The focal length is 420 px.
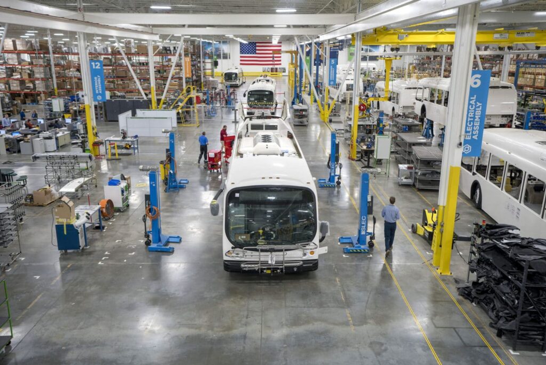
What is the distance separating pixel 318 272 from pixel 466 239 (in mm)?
3363

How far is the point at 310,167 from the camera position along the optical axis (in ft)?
62.5

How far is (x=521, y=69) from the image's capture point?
112ft

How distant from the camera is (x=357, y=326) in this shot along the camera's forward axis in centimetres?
792

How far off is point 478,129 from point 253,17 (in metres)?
12.4

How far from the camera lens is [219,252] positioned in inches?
431

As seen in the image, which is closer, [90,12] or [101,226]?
[101,226]

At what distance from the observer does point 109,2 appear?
23569 millimetres

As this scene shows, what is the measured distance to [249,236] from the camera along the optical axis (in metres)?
8.98

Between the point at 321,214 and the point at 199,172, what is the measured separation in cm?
685

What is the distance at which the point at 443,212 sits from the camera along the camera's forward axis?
31.5ft

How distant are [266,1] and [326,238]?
666 inches

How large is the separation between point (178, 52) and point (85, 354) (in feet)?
84.0

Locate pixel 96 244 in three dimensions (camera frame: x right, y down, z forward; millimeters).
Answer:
(-4797, 1677, 11382)

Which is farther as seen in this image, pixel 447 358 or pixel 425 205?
pixel 425 205

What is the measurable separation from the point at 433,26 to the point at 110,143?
18.4 m

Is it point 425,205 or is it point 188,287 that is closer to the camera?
point 188,287

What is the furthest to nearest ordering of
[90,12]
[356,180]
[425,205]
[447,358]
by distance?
[90,12]
[356,180]
[425,205]
[447,358]

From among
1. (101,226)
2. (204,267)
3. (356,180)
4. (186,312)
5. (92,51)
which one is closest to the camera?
(186,312)

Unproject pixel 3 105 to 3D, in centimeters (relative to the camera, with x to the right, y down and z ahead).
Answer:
(-2127, -609, 3307)

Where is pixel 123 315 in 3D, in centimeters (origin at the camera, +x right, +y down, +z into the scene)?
(-294, 260, 822)

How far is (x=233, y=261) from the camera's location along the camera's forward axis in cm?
898

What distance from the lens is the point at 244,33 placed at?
84.3 ft
